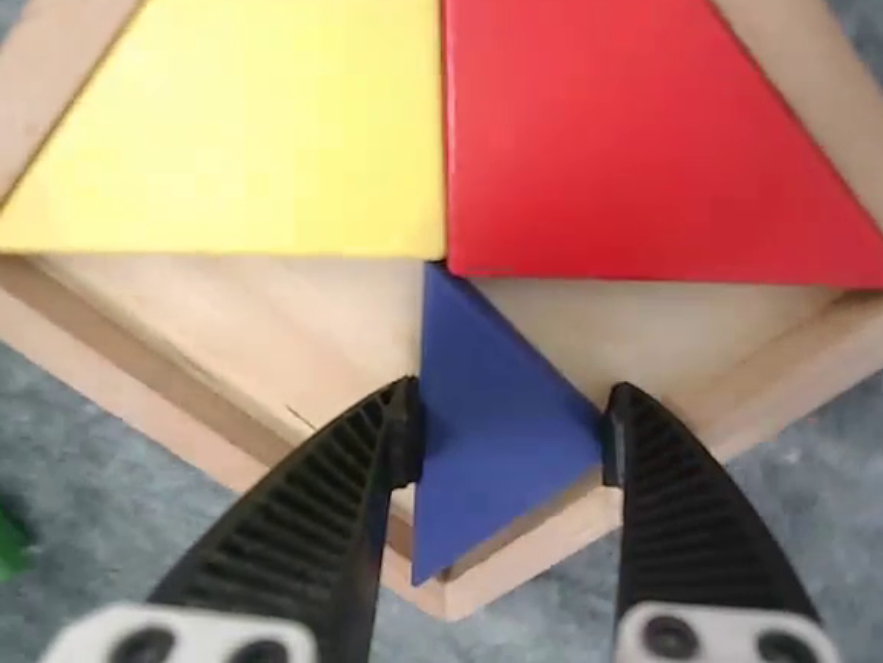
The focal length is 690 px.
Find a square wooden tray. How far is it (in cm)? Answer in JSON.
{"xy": [225, 355], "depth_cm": 12.8}
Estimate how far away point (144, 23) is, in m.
0.09
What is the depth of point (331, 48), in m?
0.10
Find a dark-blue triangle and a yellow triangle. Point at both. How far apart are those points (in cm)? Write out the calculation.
Dark-blue triangle: at (511, 434), depth: about 12.0 cm
Yellow triangle: at (260, 115), depth: about 10.0 cm
Offset in the image plane: about 6.2 cm
Depth offset = 12.0 - 10.0 = 2.0 cm
Total distance = sqrt(offset in the image plane^2 + depth offset^2) = sqrt(6.2^2 + 2.0^2) = 6.5 cm
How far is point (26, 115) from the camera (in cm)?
10.0
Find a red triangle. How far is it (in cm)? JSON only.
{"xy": [623, 146], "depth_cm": 9.9}
